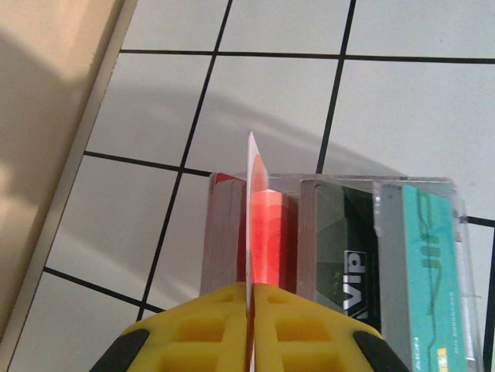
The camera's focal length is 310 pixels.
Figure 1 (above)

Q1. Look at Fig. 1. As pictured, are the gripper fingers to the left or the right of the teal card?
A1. Left

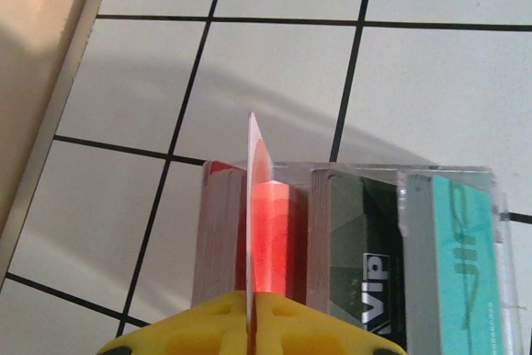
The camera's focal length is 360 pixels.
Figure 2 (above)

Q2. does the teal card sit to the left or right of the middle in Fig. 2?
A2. Right

